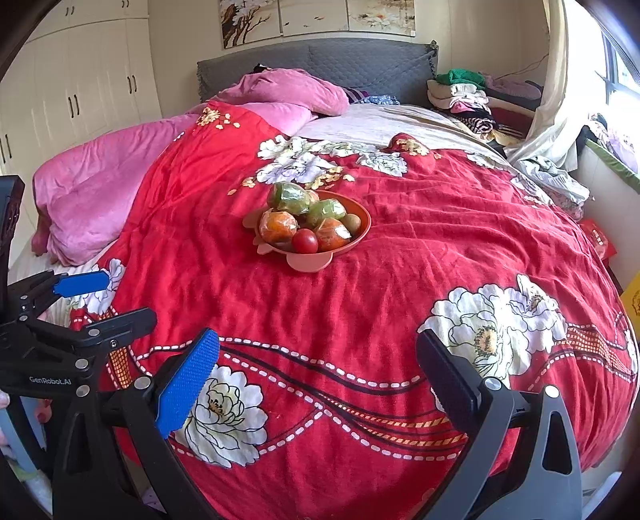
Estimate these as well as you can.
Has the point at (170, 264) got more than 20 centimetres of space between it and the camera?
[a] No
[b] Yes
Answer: b
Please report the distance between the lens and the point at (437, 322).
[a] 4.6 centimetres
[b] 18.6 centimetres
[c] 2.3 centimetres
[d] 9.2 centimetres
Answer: b
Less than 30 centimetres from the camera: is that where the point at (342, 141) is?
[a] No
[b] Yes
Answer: a
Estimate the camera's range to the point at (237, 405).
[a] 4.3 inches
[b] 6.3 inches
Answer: b
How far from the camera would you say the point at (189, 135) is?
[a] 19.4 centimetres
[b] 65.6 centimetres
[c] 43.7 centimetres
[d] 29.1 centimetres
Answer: c
